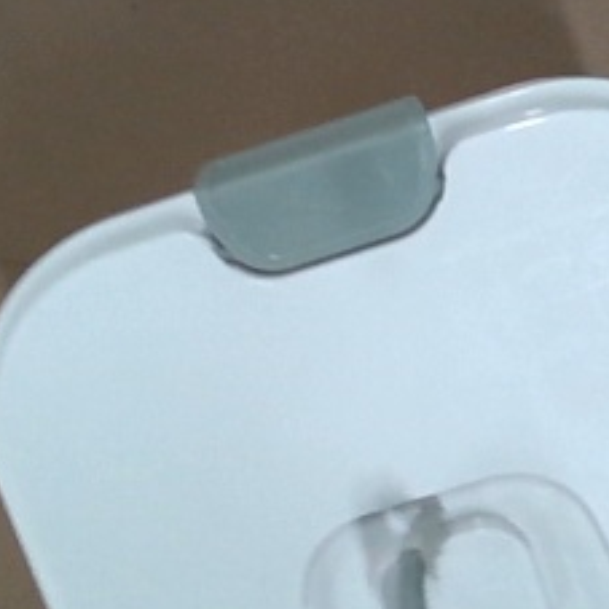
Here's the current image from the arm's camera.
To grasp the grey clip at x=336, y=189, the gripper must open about 3.4 centimetres.
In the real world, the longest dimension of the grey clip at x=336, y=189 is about 6.4 centimetres.
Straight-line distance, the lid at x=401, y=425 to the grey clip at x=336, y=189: 7.0 centimetres.
